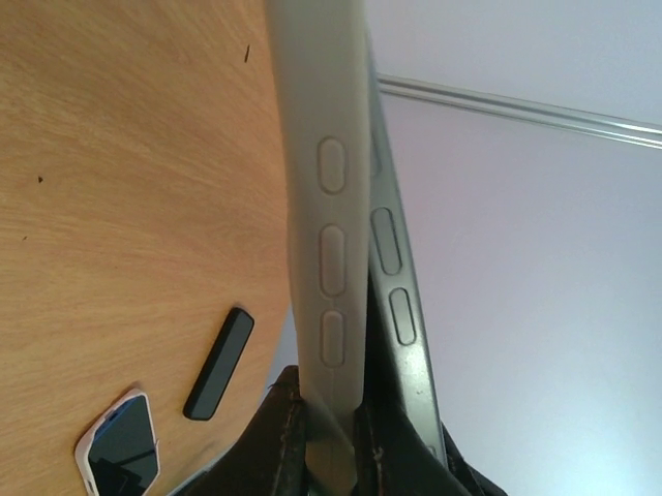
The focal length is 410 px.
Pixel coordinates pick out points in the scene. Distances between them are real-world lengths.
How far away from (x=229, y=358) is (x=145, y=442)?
153 mm

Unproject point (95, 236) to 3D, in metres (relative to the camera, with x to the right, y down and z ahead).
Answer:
(-0.170, -0.007, 0.295)

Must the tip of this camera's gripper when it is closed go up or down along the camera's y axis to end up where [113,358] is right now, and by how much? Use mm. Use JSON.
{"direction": "down", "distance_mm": 65}

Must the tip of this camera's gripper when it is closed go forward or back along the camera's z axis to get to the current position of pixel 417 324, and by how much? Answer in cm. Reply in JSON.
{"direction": "back", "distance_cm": 2.4}

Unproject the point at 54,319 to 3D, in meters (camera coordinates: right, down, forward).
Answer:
(-0.192, 0.053, 0.282)

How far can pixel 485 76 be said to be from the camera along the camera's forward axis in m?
0.699

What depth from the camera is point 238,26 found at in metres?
0.382

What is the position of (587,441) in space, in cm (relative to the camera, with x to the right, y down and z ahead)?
(44.3, 33.6, 68.4)

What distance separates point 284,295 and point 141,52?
49.9 centimetres

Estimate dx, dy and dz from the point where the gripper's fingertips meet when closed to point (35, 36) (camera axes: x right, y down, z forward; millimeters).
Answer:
(-160, -148, 124)

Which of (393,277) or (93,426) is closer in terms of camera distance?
(393,277)

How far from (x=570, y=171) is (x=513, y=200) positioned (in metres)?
0.110

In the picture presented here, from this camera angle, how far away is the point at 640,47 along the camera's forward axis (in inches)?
20.43

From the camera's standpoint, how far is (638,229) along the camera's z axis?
2.269 ft

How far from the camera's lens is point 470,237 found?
75.7cm

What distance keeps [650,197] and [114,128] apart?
815 millimetres

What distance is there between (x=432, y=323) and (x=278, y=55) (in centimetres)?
75.5

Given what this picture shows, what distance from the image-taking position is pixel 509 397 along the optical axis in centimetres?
71.9

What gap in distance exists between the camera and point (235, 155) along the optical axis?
44.3cm

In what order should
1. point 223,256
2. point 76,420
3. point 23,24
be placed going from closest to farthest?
point 23,24, point 76,420, point 223,256

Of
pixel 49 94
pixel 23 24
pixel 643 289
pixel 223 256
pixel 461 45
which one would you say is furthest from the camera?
pixel 643 289

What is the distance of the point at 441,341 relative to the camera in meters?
0.754

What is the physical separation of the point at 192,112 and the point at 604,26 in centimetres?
51.1

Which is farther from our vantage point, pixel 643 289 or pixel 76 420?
pixel 643 289

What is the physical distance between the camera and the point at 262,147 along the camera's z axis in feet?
1.618

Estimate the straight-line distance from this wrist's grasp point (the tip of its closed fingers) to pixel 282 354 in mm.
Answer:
743

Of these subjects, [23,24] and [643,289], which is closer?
[23,24]
